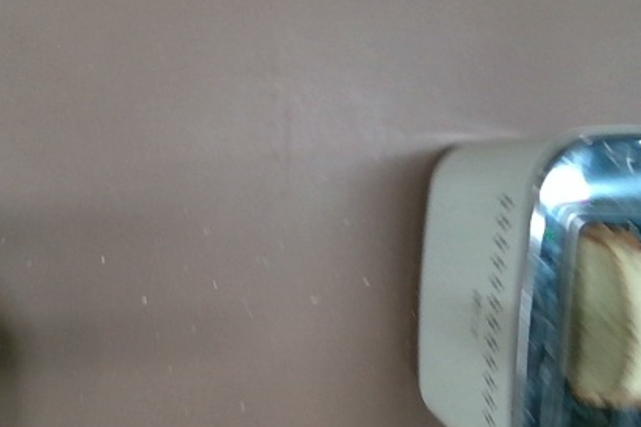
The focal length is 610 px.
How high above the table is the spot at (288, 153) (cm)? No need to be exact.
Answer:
0
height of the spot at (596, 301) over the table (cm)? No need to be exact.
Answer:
19
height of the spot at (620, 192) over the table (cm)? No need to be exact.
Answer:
18
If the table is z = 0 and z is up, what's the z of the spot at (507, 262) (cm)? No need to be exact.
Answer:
15
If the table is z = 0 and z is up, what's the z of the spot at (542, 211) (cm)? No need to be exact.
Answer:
18
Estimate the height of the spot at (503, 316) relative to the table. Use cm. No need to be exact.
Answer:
16
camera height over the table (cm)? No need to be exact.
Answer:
50
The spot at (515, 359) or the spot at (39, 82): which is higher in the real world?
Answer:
spot at (515, 359)
